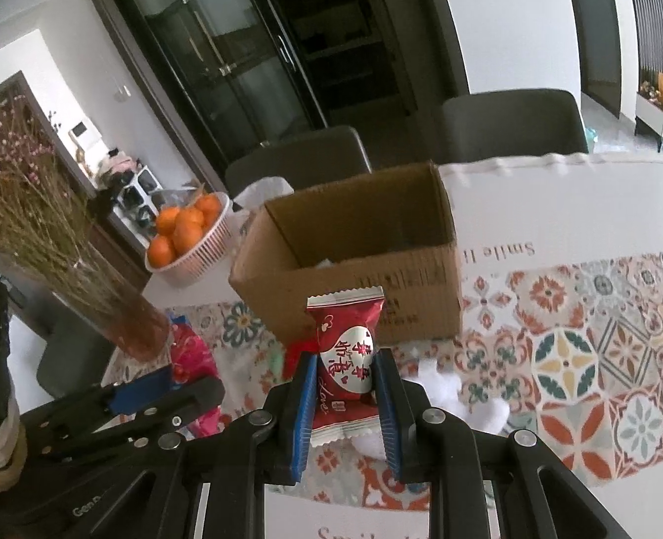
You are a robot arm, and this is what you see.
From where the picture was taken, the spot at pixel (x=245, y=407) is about 379mm away.
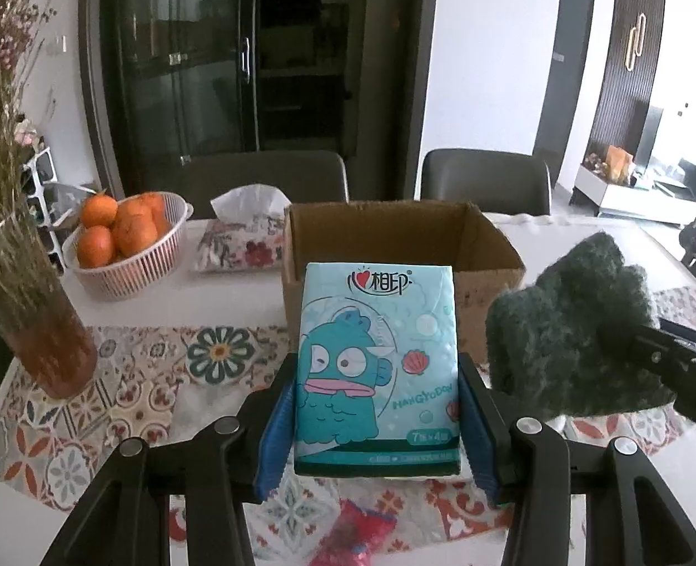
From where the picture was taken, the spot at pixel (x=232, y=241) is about 511mm away.
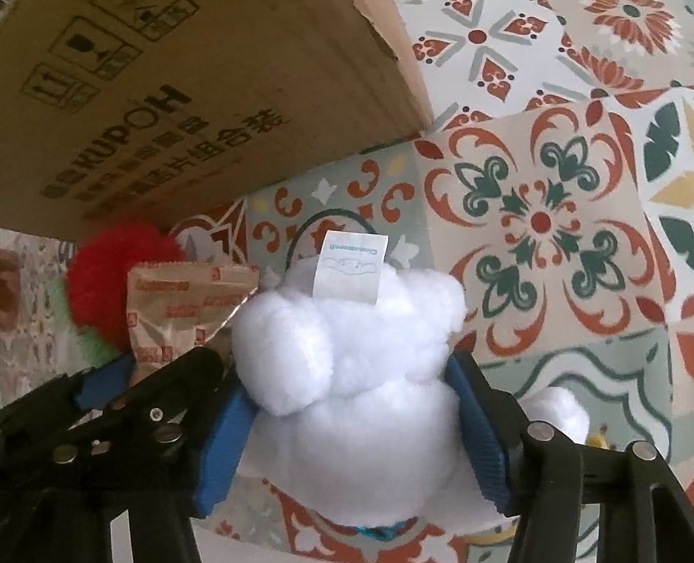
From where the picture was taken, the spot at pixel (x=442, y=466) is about 93mm away.
